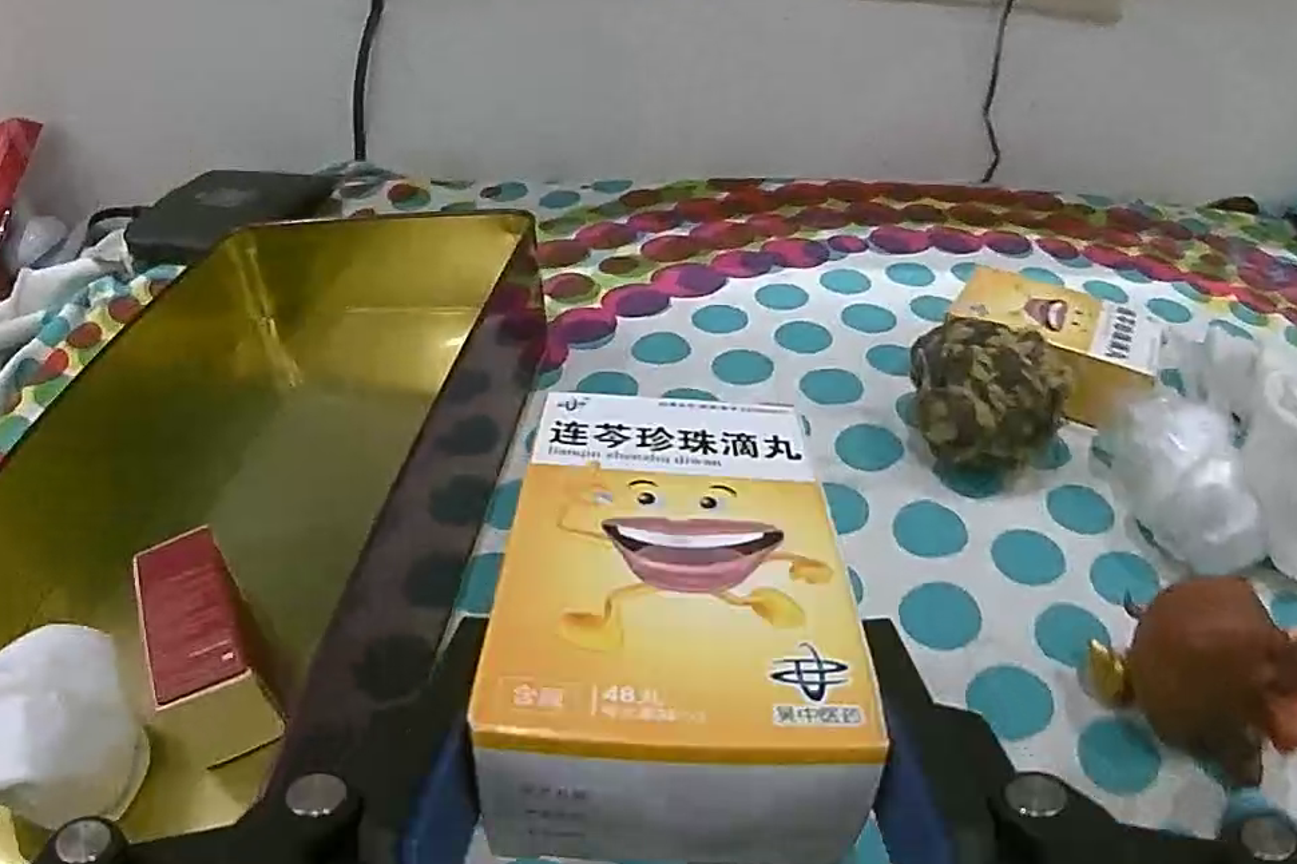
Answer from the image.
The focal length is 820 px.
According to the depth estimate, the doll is 16.4 centimeters from the camera.
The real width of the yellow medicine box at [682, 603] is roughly 5.1 centimeters.
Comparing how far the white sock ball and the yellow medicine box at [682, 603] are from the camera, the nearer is the yellow medicine box.
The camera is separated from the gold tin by 29.4 centimeters.
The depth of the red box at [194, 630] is 18.2 centimeters.
